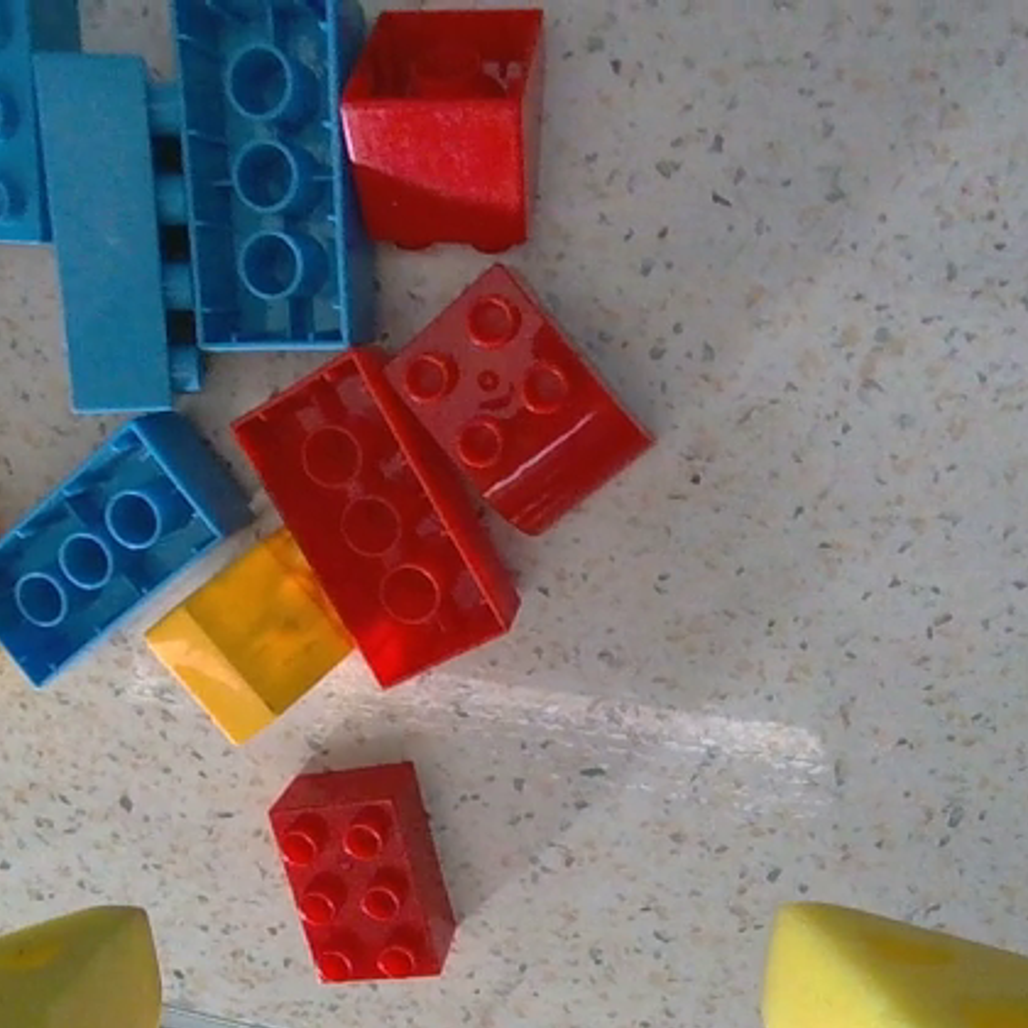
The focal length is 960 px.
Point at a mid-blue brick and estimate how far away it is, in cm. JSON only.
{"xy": [150, 502], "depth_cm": 20.3}
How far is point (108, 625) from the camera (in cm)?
21.3
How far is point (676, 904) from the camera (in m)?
0.231
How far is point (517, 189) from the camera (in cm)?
17.2
